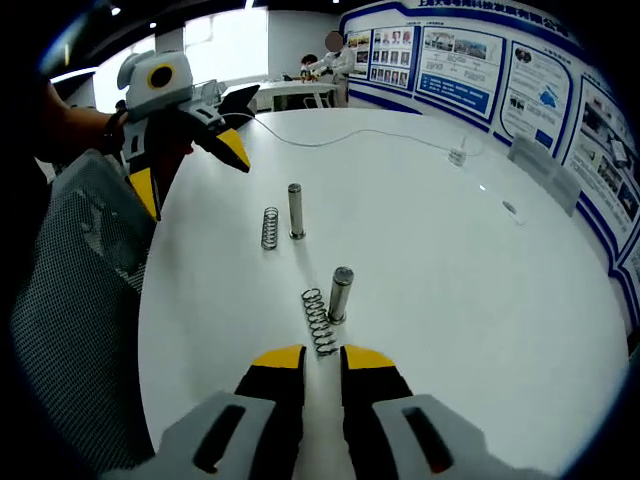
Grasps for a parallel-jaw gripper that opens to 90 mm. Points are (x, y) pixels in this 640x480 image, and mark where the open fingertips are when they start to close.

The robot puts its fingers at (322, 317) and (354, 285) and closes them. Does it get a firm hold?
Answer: Yes

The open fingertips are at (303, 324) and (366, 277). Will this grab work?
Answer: Yes

